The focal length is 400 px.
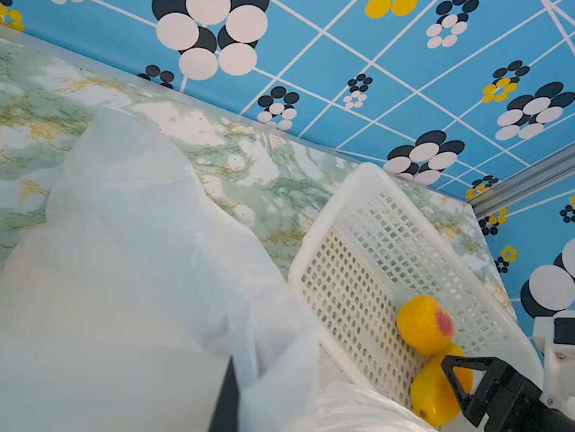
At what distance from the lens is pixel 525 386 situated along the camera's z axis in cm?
43.6

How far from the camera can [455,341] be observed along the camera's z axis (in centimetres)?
62.5

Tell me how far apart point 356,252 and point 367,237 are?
28 mm

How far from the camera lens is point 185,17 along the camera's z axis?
460 millimetres

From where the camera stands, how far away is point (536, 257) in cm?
87.4

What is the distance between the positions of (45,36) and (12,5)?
0.050m

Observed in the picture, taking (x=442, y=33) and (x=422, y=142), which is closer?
(x=442, y=33)

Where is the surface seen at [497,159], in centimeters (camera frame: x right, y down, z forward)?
(41.5, -11.2, 83.2)

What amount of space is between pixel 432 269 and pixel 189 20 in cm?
45.6

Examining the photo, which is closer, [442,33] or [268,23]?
[268,23]

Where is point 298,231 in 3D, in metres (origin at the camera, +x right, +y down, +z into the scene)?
(0.014, 0.015, 0.572)

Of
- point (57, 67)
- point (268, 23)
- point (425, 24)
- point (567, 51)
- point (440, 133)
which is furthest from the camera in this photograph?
point (440, 133)

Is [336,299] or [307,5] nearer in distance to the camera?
[307,5]

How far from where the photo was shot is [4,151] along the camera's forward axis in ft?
1.197

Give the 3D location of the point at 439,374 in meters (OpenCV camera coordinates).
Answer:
(0.187, 0.178, 0.560)

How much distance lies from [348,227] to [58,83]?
430mm

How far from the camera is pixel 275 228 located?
54.9cm

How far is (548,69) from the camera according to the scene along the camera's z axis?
633 millimetres

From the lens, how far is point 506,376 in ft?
1.471

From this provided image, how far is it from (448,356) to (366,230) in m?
0.171

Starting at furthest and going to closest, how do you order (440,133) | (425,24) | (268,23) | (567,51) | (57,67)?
(440,133), (567,51), (425,24), (268,23), (57,67)

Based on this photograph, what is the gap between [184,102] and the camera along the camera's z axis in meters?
0.544

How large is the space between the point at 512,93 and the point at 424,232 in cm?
29.3
